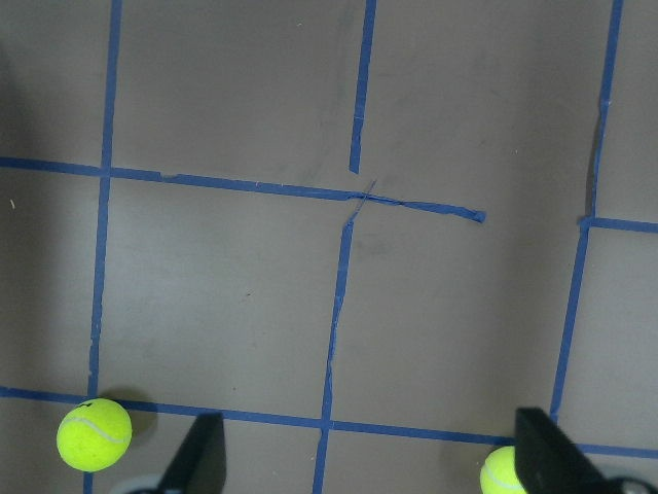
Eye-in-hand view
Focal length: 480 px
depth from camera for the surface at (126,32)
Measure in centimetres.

45.5 centimetres.

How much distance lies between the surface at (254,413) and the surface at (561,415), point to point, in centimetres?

32.1 centimetres.

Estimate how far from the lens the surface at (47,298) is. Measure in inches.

19.0 inches.

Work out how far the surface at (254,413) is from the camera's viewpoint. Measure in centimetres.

49.7 centimetres.

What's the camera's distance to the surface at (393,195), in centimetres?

47.2 centimetres.

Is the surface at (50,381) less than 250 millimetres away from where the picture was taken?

No.

